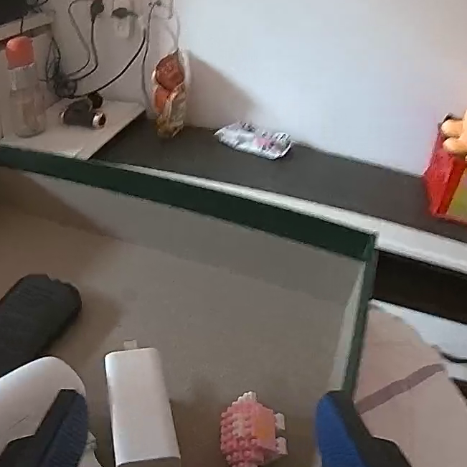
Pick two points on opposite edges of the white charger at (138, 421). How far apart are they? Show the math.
True size ~ 2.3 cm
Edges: (111, 426), (172, 417)
Apparent size = sqrt((172 - 111)**2 + (426 - 417)**2) = 62 px
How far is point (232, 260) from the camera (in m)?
0.263
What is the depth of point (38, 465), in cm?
8.3
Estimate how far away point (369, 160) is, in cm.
110.1
